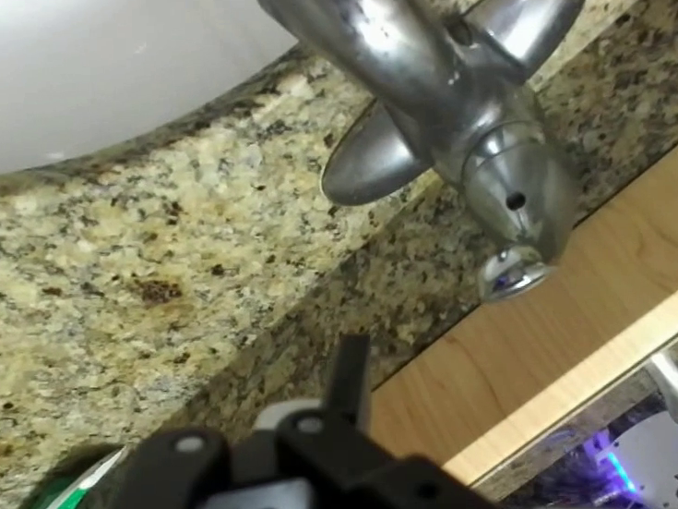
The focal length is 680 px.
Operator: I'd like to know which is nearer the camera: the surface at (x=355, y=149) or the tap at (x=422, y=88).
Robot: tap at (x=422, y=88)
Operator: Based on this photo, what's the distance between the surface at (x=294, y=396) and the tap at (x=422, y=88)? Report lengths in metres. Round it. Number only.
Robot: 0.22
Operator: What depth would a depth sensor at the camera report for the surface at (x=162, y=139)? Report lengths in metres. Round it. Number only.
Robot: 0.31
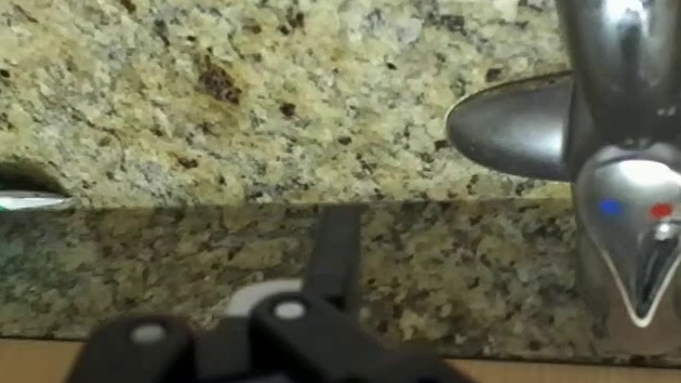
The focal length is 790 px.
Operator: I'd like to know which is nearer the camera: the surface at (x=244, y=21) or the surface at (x=612, y=271).
Robot: surface at (x=612, y=271)
Operator: Based on this photo, what's the distance between the surface at (x=29, y=237) and the surface at (x=191, y=64)? Report lengths in metres. Round it. Number only.
Robot: 0.17
Operator: What depth would a depth sensor at the camera report for the surface at (x=191, y=64)? Report lengths in metres. Round it. Number only.
Robot: 0.35
